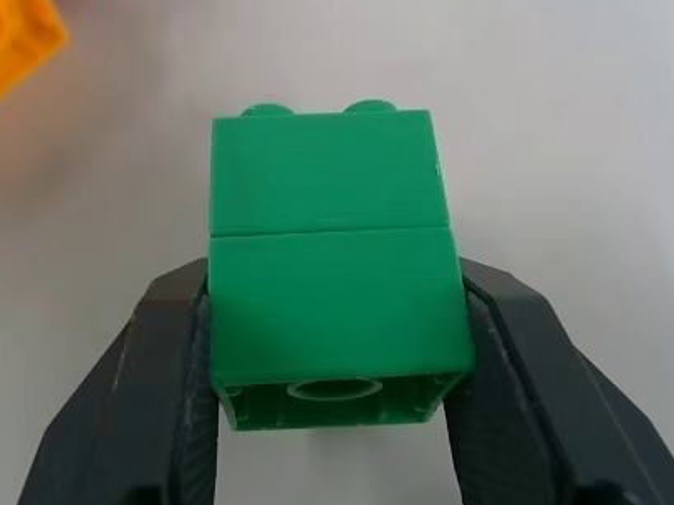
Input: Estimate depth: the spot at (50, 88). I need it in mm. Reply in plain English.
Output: The spot at (50, 88) appears at a camera distance of 137 mm.
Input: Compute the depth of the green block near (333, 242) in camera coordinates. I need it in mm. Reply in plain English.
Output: Seen from the camera, the green block near (333, 242) lies at a depth of 86 mm.
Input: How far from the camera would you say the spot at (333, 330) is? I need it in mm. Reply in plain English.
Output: The range from the camera to the spot at (333, 330) is 80 mm.
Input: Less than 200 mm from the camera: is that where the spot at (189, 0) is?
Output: Yes.
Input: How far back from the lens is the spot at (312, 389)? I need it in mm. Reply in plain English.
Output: Seen from the camera, the spot at (312, 389) lies at a depth of 85 mm.
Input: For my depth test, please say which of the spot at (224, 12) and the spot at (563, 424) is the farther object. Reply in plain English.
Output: Seen from the camera, of the spot at (224, 12) and the spot at (563, 424) the further one is the spot at (224, 12).
